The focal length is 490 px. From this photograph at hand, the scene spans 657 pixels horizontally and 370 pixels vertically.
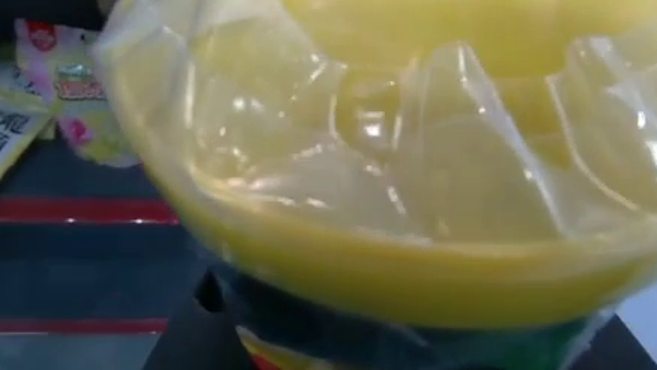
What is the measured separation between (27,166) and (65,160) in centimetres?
5.1

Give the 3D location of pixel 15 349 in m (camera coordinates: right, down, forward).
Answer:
(-0.657, 0.346, 1.049)

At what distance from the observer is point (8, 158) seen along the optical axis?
27.95 inches

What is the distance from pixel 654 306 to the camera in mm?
1402

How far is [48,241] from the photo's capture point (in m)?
1.079

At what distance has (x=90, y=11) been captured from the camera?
796 millimetres

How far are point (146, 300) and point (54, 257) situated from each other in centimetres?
22.2

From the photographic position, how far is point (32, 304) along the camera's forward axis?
3.346ft

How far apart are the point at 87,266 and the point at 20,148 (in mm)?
420

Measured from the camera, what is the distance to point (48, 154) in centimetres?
74.8

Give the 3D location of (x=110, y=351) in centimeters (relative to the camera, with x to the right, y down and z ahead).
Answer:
(-46.7, 35.6, 106.6)

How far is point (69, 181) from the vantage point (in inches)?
28.82

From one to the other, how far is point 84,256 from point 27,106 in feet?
1.387

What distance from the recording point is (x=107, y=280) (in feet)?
3.471

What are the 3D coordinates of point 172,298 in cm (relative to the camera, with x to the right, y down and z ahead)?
(-32.8, 23.9, 104.6)

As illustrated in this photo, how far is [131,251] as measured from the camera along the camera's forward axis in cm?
109.3
